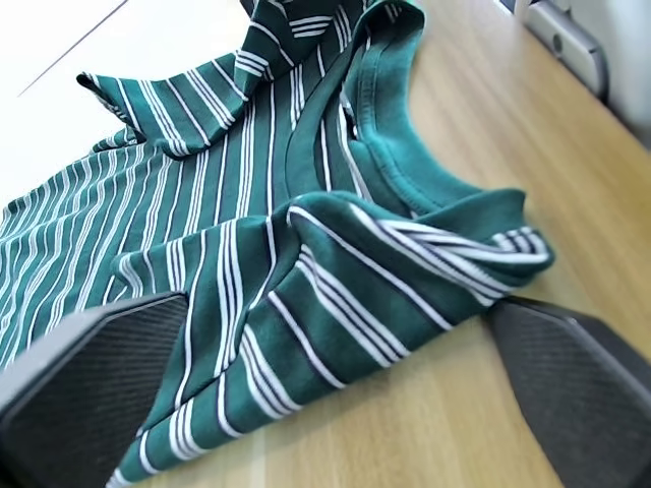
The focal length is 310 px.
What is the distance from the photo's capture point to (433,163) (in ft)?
0.39

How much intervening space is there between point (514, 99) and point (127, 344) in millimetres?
155

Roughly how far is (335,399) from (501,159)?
0.10 metres

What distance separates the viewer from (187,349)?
4.83 inches

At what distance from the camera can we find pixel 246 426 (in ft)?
0.34

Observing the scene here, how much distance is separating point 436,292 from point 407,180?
0.05 metres

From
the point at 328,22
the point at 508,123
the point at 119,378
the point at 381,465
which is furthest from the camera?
the point at 328,22

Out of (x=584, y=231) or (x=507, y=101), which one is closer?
(x=584, y=231)

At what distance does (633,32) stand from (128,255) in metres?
0.22

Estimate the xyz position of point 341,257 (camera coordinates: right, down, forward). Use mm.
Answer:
(3, -2, 100)

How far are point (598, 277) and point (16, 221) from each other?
1.471ft

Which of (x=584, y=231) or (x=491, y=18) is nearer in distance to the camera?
(x=584, y=231)

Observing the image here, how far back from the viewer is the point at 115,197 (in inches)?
9.16

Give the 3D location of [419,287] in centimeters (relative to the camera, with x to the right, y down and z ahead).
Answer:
(2.7, 0.7, 9.3)

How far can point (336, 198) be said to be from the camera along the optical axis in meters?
0.10

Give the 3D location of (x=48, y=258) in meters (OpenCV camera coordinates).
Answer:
(-0.218, -0.004, 0.236)

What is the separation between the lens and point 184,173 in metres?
0.20

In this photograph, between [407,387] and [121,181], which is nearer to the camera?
[407,387]

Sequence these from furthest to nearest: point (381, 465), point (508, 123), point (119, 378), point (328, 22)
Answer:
point (328, 22) > point (508, 123) > point (381, 465) > point (119, 378)

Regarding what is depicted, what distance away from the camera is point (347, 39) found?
181 mm

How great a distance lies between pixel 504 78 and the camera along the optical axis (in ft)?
0.43

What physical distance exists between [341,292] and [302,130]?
0.343 feet

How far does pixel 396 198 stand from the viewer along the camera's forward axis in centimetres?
11.8
